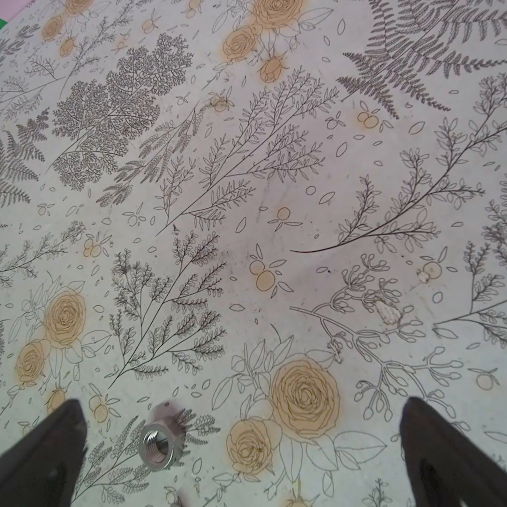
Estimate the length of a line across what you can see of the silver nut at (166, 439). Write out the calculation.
Physical size ≈ 2.8 cm
Opposite edges: (140, 456), (182, 431)
Size in the image = √((182 − 140)² + (456 − 431)²) = 49 px
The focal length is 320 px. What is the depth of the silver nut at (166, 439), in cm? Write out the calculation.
Distance = focal length × physical size ÷ size in the image = 320 × 2.8 ÷ 49 = 18.3 cm
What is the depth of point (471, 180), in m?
0.185
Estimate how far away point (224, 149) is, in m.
0.241
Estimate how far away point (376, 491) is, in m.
0.164
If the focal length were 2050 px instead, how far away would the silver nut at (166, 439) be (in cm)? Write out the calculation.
Distance = focal length × physical size ÷ size in the image = 2050 × 2.8 ÷ 49 = 117.1 cm
